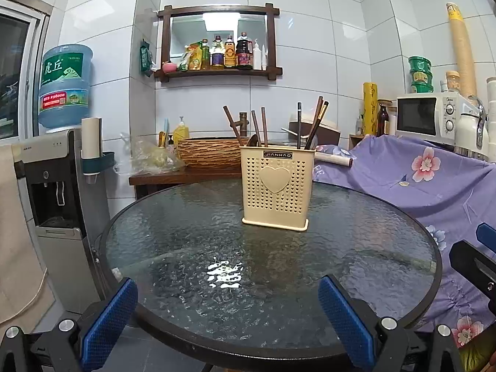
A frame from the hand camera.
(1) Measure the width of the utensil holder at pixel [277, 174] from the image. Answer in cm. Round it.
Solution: 13 cm or so.
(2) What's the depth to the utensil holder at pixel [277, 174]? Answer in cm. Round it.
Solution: 40 cm, roughly.
